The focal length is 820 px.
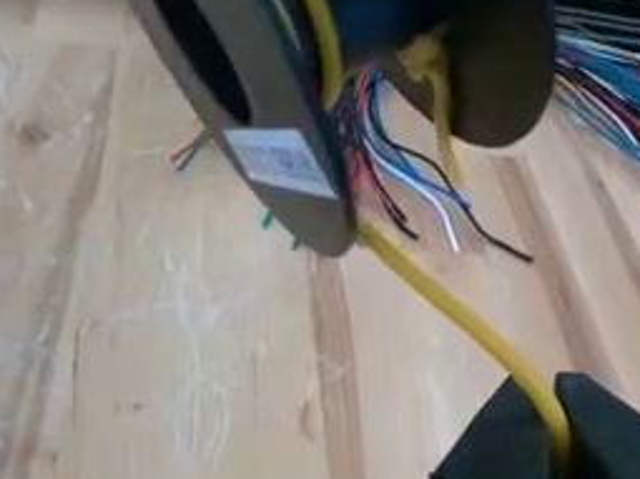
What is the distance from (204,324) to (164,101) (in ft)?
0.49

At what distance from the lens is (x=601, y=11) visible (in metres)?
0.59

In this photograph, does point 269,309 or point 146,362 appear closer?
point 146,362

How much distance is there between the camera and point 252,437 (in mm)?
296

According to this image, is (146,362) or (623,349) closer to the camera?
(146,362)

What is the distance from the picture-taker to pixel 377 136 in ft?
1.43

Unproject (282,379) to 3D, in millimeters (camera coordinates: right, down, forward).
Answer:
(-13, 54, 316)

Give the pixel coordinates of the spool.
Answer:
(340, 1)

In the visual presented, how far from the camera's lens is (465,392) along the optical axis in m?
0.32

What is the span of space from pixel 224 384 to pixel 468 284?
12.1 cm

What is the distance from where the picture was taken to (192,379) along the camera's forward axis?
311mm

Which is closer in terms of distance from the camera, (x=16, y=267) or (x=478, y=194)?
(x=16, y=267)

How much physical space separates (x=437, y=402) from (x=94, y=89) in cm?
24.0

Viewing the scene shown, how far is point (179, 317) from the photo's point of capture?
1.093 feet

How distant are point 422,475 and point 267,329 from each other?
87 mm

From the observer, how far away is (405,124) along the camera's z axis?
17.91 inches

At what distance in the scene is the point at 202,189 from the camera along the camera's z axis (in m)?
0.39

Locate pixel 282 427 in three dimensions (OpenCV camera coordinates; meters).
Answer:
(-0.013, 0.068, 0.300)

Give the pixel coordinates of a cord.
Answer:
(425, 294)
